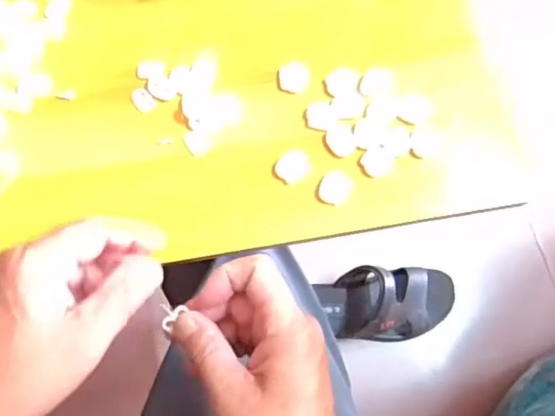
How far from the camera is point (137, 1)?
1.435ft

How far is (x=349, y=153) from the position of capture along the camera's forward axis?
0.421 metres

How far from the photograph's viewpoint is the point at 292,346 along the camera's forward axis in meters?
0.320

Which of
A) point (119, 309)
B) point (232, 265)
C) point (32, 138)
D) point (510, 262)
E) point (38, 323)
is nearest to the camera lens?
point (38, 323)

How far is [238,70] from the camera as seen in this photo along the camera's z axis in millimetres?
429

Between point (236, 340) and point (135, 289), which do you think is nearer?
point (135, 289)

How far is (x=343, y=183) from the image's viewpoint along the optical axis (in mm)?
410

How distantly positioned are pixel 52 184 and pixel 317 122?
20.0cm

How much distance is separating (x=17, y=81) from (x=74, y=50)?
49mm

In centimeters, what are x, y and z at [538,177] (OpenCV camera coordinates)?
(51.1, -6.2, 117.1)

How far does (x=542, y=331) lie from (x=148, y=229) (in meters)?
0.793

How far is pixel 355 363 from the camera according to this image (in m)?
1.100

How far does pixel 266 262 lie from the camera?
1.103ft

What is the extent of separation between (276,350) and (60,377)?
114mm

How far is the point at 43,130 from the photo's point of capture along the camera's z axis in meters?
0.401

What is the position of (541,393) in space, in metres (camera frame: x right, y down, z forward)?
(0.308, 0.217, 0.715)

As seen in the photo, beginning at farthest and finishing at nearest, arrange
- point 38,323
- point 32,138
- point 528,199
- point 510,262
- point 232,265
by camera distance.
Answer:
point 528,199
point 510,262
point 32,138
point 232,265
point 38,323

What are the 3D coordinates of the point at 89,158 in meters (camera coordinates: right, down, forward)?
(-0.138, -0.036, 0.405)

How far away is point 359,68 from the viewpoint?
43.8 cm

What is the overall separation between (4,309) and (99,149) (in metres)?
0.162

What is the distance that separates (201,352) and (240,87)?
19.9 cm

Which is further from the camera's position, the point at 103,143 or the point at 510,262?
the point at 510,262
